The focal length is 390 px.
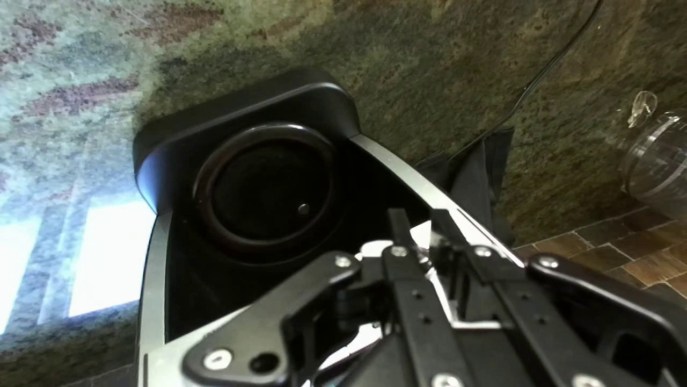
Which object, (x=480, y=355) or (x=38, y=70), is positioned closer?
(x=480, y=355)

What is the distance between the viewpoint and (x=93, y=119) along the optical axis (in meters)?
0.31

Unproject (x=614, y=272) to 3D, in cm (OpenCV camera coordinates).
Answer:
(43.2, 12.5, 63.5)

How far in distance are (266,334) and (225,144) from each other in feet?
0.83

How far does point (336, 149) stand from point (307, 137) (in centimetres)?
3.3

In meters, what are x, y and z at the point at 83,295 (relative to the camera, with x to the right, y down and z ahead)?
(-0.265, 0.101, 0.398)

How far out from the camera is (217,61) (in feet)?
1.07

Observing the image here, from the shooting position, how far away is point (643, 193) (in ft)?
2.13

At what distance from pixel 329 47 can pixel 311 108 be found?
0.215 feet

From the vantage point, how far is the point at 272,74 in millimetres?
348

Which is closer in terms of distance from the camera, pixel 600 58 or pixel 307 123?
pixel 307 123

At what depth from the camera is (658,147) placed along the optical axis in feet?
1.95

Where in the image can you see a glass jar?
(663, 162)

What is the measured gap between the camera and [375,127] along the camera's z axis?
41.9cm

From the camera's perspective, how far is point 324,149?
0.35 metres

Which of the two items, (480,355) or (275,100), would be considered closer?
(480,355)

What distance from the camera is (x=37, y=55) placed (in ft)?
0.91

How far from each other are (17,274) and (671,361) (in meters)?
0.46
